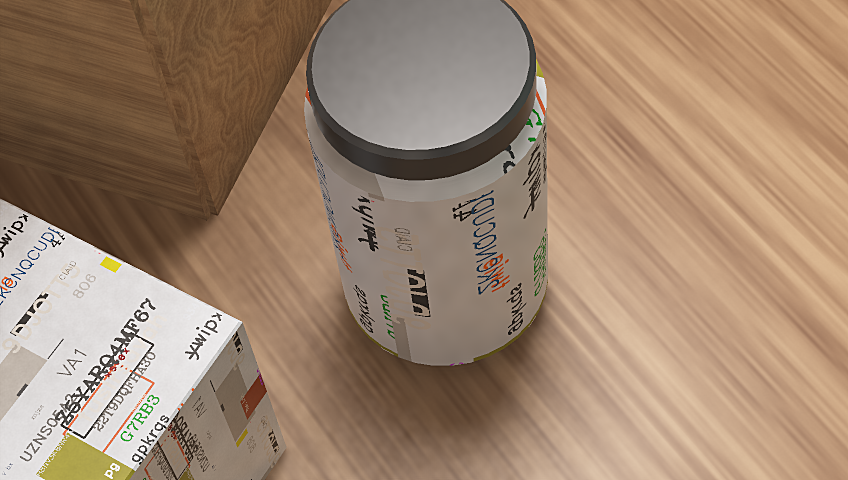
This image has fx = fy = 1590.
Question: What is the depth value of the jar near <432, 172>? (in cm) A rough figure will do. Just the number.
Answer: 47

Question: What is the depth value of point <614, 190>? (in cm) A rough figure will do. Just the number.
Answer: 61

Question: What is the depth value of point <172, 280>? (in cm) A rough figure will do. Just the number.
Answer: 60

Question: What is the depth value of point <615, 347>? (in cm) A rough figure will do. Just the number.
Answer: 57

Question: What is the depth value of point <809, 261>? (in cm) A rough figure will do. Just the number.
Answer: 59

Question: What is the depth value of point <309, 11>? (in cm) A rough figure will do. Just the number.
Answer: 65

